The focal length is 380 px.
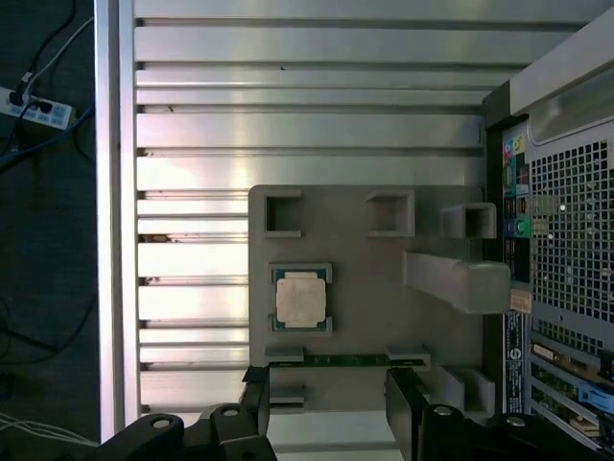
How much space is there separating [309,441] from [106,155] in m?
0.325

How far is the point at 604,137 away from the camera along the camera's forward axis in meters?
0.225

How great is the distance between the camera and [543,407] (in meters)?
0.314

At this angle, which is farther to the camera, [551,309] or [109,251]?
[109,251]

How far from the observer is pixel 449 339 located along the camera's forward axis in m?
0.351

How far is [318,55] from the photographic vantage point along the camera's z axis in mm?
350

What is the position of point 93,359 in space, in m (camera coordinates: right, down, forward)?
(-0.648, 0.377, 1.141)

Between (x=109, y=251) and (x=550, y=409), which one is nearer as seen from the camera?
(x=550, y=409)

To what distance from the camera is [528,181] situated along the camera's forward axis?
11.88 inches

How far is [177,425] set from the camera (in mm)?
97

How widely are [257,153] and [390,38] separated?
0.538 feet

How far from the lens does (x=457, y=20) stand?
0.352 meters

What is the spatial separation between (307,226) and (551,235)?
0.193 meters

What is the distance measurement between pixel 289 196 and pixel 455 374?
21.9 cm

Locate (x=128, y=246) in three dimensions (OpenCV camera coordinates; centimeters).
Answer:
(-16.4, 1.0, 34.6)

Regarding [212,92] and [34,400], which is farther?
[34,400]

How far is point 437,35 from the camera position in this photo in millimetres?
352
